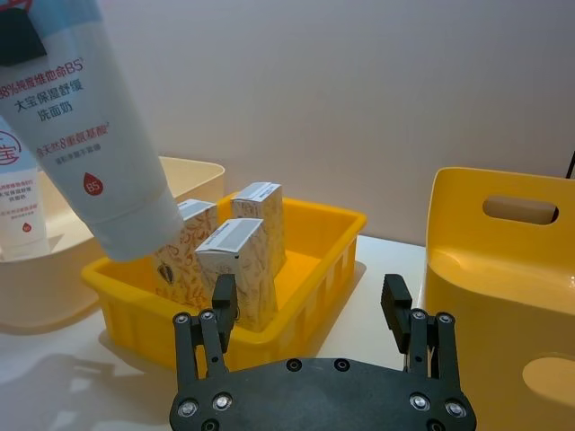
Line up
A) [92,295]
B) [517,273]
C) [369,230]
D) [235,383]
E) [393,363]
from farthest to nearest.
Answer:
1. [369,230]
2. [517,273]
3. [92,295]
4. [393,363]
5. [235,383]

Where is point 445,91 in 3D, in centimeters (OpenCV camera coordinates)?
(18.6, -14.9, 41.9)

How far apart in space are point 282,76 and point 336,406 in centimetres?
45.5

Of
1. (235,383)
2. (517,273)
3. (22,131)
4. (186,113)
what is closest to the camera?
(235,383)

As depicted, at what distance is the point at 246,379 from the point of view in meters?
0.12

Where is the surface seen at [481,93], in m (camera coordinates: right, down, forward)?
(0.223, -0.142, 0.407)

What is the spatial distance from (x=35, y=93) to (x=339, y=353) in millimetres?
284

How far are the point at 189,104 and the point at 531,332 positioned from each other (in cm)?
53.2

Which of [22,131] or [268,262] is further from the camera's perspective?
[268,262]

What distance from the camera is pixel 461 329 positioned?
202mm

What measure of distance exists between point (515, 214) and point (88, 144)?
46.8cm

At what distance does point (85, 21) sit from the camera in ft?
0.51

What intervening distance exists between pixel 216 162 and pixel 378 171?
0.864ft

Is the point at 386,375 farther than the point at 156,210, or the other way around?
the point at 156,210

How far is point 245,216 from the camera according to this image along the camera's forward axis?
1.180ft

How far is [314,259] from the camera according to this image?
1.471ft

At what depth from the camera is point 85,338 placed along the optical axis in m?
0.32

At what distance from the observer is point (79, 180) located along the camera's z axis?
175mm

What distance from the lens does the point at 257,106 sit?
51.7 cm

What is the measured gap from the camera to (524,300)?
0.39 meters

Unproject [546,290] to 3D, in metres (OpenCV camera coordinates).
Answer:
(0.297, 0.087, 0.404)

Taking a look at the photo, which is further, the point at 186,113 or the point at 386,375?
the point at 186,113

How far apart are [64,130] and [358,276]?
33.9 centimetres
